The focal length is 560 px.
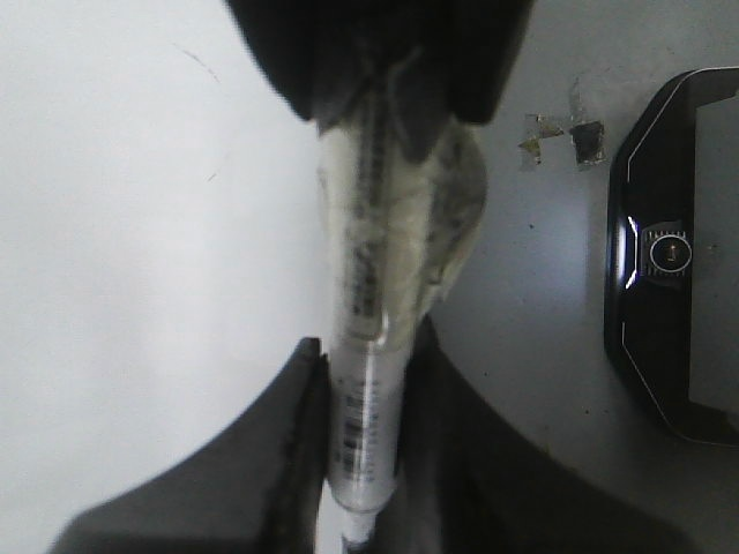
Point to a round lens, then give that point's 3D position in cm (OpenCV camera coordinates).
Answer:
(670, 255), at (40.0, 0.6, 76.2)

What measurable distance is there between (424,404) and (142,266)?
8.53 inches

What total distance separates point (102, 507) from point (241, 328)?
0.842 feet

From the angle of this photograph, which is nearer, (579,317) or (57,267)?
(57,267)

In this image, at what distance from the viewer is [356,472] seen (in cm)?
10.8

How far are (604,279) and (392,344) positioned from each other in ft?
3.093

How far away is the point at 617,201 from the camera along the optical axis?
908 mm

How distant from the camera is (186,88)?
0.956 ft

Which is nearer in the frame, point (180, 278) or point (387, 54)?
point (387, 54)

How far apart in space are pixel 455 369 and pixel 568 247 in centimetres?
92.9

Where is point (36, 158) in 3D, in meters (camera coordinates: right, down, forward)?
(-0.146, -0.040, 0.249)

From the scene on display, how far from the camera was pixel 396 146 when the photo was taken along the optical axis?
78mm

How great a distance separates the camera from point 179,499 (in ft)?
0.205

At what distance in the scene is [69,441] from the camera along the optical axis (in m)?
0.259

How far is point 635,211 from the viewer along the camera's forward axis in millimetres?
855

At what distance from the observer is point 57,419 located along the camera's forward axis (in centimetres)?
25.5

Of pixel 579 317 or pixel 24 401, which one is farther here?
pixel 579 317

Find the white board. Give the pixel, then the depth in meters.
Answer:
(139,289), 0.278 meters

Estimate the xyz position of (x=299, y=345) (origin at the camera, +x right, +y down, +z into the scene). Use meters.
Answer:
(-0.015, 0.019, 0.116)
